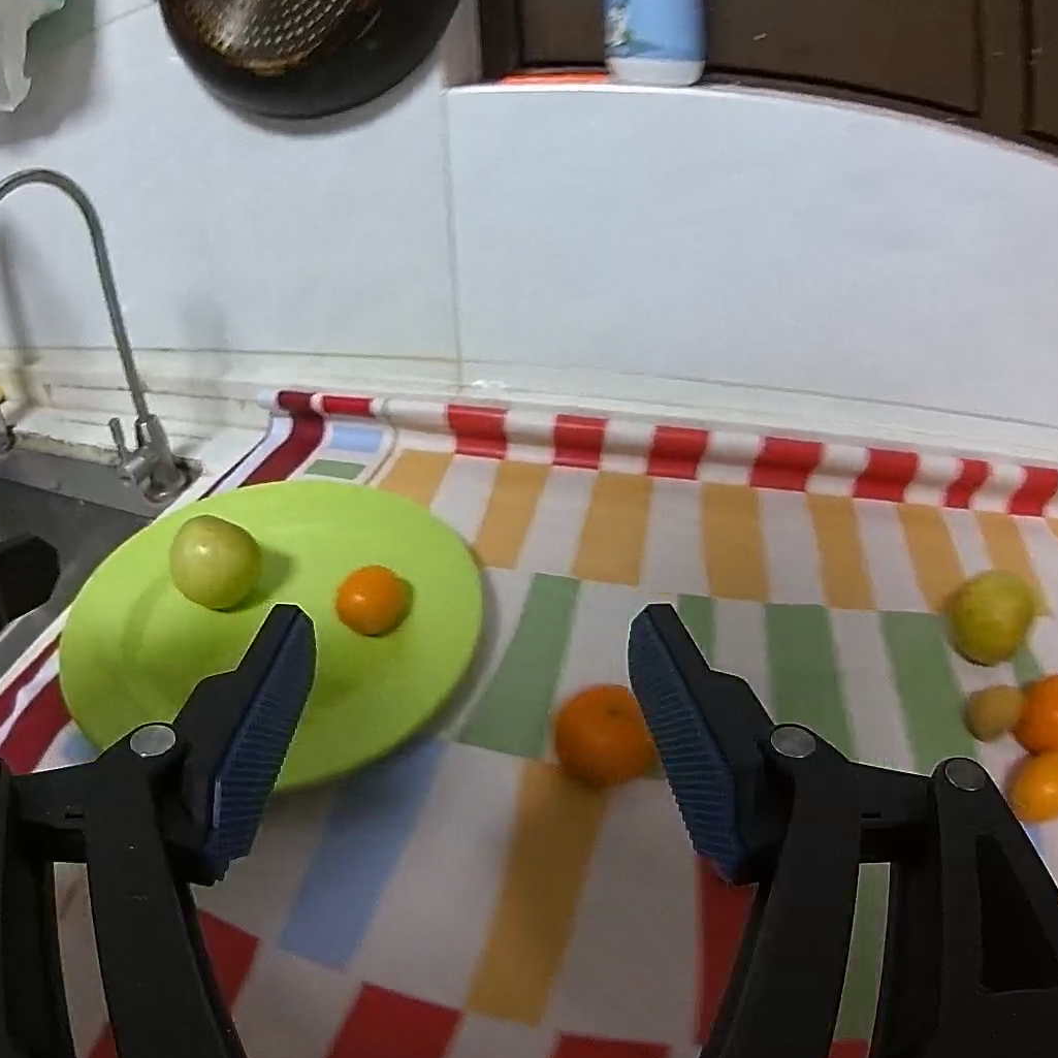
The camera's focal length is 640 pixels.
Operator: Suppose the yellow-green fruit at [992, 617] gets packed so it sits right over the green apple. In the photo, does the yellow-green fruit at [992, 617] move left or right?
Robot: Left
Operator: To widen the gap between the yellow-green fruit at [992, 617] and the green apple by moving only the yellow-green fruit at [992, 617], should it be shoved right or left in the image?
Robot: Right
